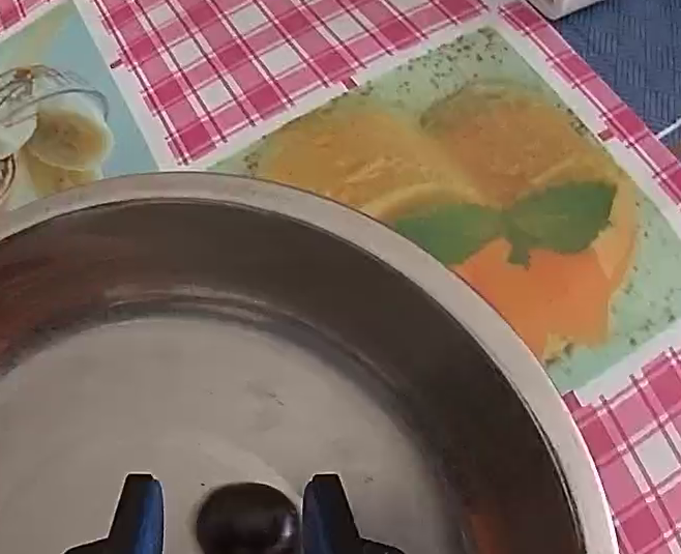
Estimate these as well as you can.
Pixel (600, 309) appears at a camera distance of 16.0 centimetres.
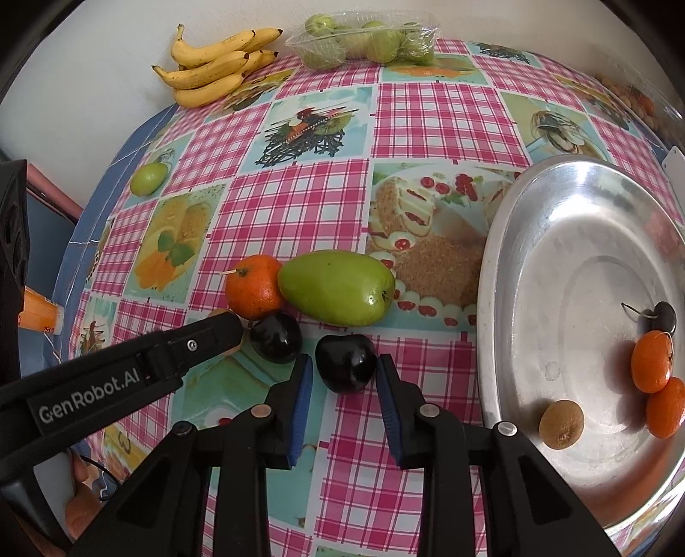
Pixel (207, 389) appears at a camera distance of 14.4 centimetres.
